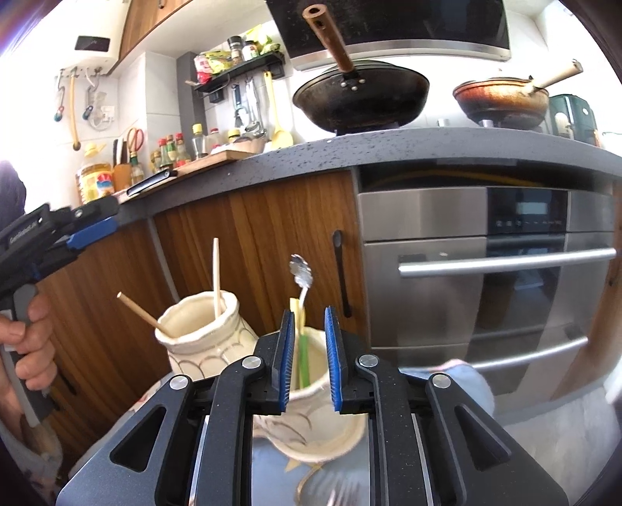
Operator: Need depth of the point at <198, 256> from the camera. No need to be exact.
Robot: The point at <198, 256> appears at a camera distance of 48 cm.
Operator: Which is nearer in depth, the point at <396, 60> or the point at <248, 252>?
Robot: Looking at the point at <396, 60> and the point at <248, 252>, what sits nearer the lens is the point at <248, 252>.
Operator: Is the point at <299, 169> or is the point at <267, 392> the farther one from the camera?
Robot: Of the pair the point at <299, 169> and the point at <267, 392>, the one farther out is the point at <299, 169>.
